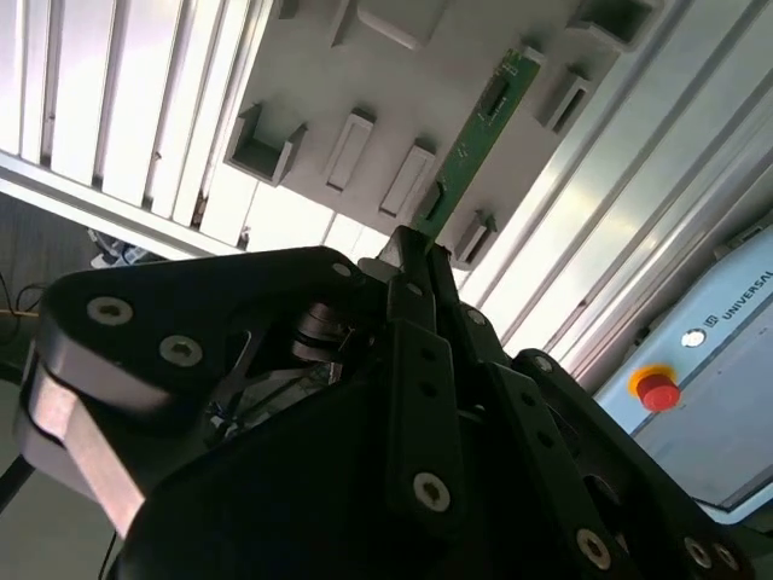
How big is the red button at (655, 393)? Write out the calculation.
Real size ≈ 2.7 cm
Edges: (641, 401), (674, 384)
Size in the image = √((674 - 641)² + (401 - 384)²) = 37 px
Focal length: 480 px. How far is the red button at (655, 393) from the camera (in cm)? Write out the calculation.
Depth = focal length · real size / size in the image = 480 · 2.7 / 37 = 35.0 cm
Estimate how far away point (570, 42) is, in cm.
29.4
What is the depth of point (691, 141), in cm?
32.7
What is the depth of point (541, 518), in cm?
7.0
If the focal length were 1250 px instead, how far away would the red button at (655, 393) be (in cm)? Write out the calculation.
Depth = focal length · real size / size in the image = 1250 · 2.7 / 37 = 91.2 cm
